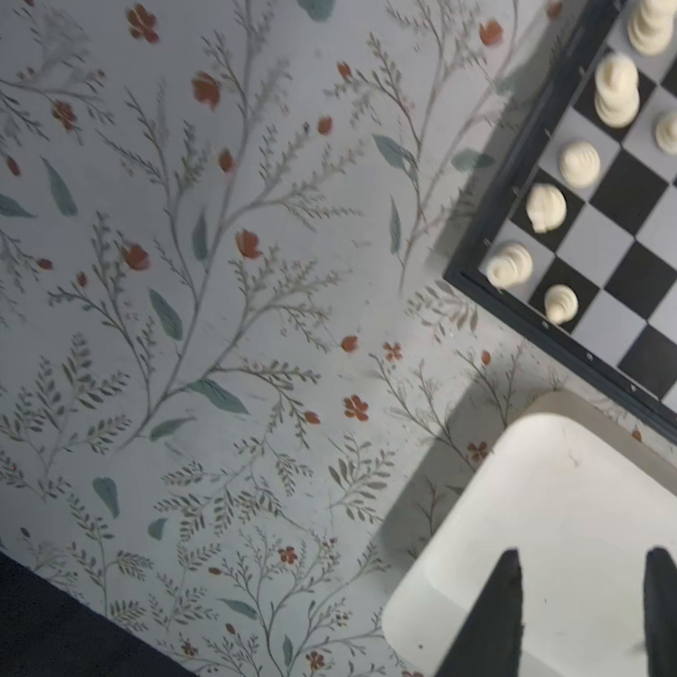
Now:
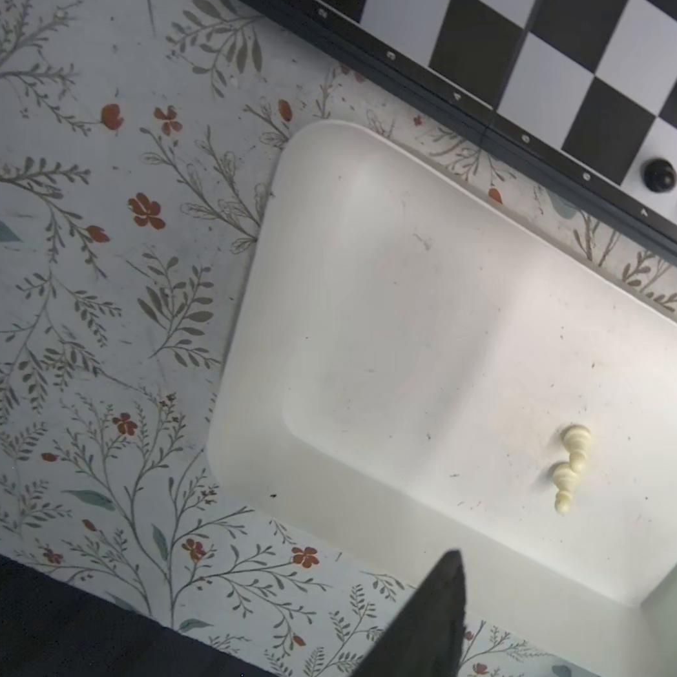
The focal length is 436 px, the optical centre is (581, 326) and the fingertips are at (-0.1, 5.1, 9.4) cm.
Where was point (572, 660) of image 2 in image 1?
out of view
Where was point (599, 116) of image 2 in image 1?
out of view
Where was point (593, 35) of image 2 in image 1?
out of view
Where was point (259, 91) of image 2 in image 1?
[469, 343]
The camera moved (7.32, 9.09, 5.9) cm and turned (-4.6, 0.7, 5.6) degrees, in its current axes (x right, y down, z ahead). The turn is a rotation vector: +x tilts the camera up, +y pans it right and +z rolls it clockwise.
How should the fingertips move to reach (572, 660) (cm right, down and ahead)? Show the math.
In image 1: out of view, so can't triangulate
Estimated depth ≈ 24.0 cm
Right of the camera ≈ -0.5 cm
Down from the camera ≈ 17.2 cm
From the fingertips = (right, down, depth) - fingertips = (-0.5, 17.2, 24.0) - (-0.1, 5.1, 9.4) = (-0.4, 12.1, 14.6) cm
If I closed now, would that point be between the fingertips? no
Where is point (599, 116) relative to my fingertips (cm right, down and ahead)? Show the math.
In image 1: out of view, so can't triangulate
Estimated depth ≈ 16.6 cm
Right of the camera ≈ 0.7 cm
Down from the camera ≈ -7.5 cm
From the fingertips = (right, down, depth) - fingertips = (0.7, -7.5, 16.6) - (-0.1, 5.1, 9.4) = (0.8, -12.6, 7.2) cm
If I closed now, would that point be between the fingertips? no
